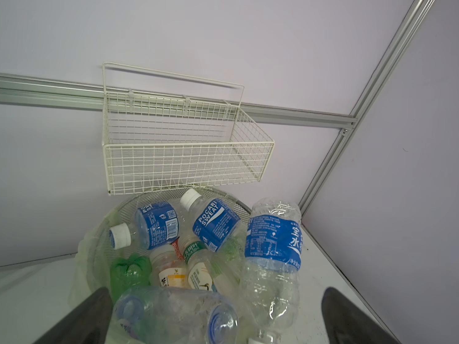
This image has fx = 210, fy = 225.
Prompt: Give the horizontal offset in the image from the fingertips to the large blue-labelled bottle at (274, 256).
Response: right by 6.2 cm

Prompt: What's the camera's distance to the large blue-labelled bottle at (274, 256)?
Response: approx. 22.5 cm

